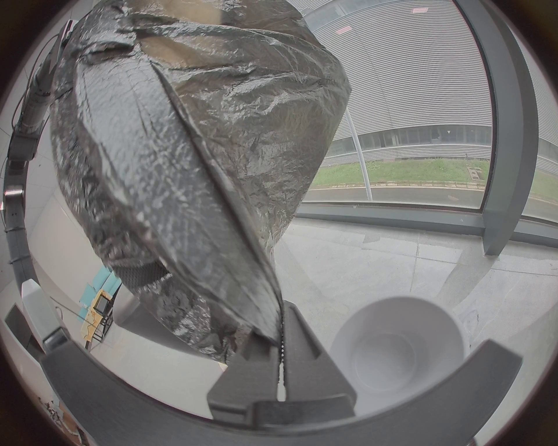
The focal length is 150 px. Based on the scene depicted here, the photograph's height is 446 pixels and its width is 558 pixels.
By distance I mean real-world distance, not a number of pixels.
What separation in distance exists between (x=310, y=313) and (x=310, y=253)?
25.3cm

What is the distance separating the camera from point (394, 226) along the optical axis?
1.645 feet

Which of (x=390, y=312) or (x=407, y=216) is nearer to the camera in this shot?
(x=390, y=312)

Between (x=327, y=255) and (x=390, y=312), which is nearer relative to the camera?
(x=390, y=312)

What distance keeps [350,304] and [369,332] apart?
5.50 inches

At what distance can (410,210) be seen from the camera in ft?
1.51

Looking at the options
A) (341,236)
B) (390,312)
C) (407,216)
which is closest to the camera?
(390,312)

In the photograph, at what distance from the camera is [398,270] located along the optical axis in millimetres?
395

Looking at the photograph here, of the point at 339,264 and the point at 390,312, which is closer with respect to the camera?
the point at 390,312

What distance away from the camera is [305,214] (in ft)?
2.64

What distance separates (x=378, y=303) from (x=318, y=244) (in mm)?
443

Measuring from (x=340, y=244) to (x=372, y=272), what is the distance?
18.2cm

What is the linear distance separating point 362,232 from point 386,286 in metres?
0.25

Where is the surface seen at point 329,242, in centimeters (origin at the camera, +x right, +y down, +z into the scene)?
(22.0, 7.8, 63.1)

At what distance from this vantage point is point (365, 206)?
60.3cm

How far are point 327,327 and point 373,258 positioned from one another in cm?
27.9

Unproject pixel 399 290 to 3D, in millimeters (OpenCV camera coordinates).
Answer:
(359, 199, 353)

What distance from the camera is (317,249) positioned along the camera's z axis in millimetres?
638

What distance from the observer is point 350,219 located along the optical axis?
629 millimetres

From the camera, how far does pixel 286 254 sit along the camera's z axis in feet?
2.33

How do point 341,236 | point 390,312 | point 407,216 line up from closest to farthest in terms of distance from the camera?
point 390,312 < point 407,216 < point 341,236

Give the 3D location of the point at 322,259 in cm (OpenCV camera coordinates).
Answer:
(17.6, 14.2, 58.9)

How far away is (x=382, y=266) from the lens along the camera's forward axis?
1.428 feet
